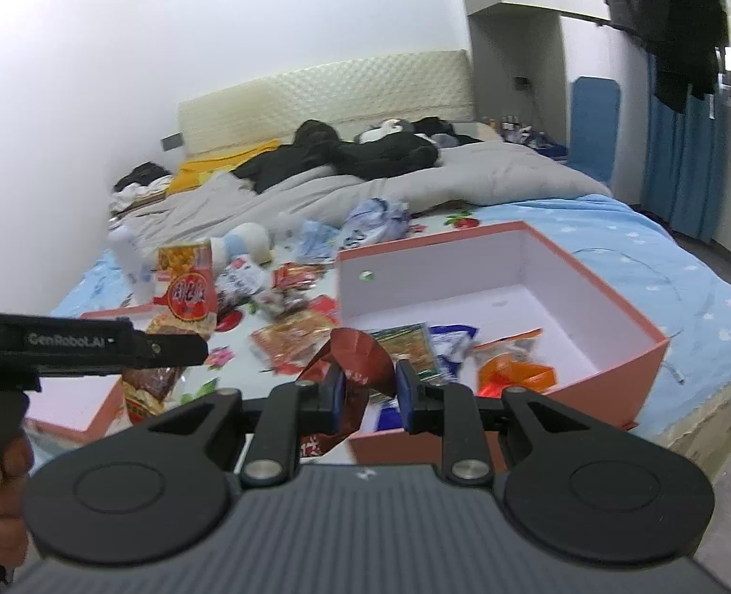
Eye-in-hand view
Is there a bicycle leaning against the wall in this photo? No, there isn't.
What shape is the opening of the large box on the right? The opening of the box is rectangular.
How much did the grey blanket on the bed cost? The photo can't tell us what the blanket cost.
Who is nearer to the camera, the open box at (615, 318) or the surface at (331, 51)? The open box at (615, 318)
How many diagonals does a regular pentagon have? A regular pentagon has five diagonals.
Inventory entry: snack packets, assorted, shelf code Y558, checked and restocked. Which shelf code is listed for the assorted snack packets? The shelf code listed is Y558.
